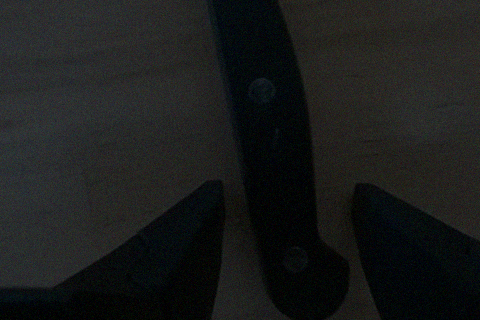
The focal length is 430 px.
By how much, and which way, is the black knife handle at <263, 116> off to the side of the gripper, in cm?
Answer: 0.6 cm to the left.
